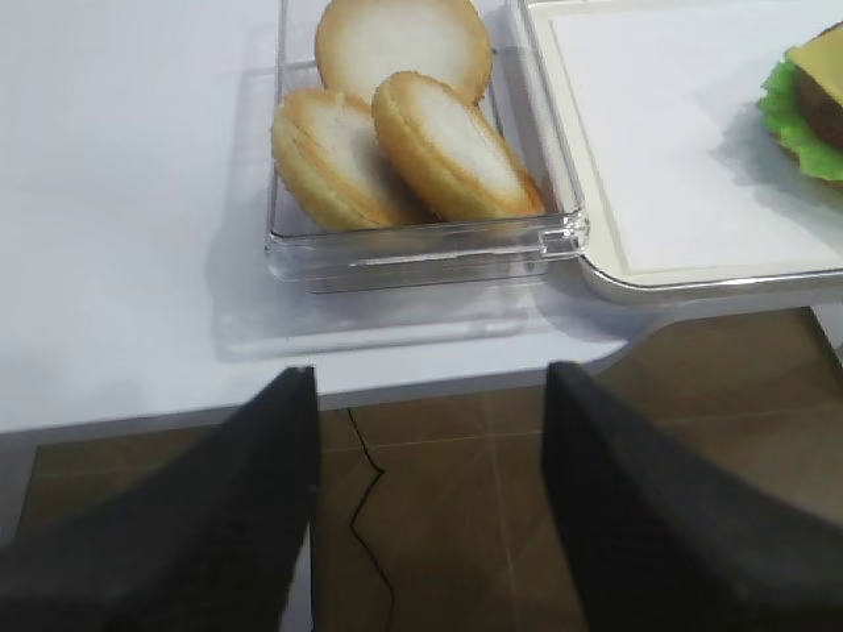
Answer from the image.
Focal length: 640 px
Q: Is the cheese positioned less than 60 cm from the arm's fingertips?
A: yes
Q: Along the direction of approach, how far does the hamburger lie ahead of the tips?
A: 23.1 cm.
Q: which way to nudge the arm for the hamburger, left or right
A: For the hamburger, it's right.
Q: For the tool to point directly at the hamburger, does it move up or down in the camera picture?
A: Move up in the image.
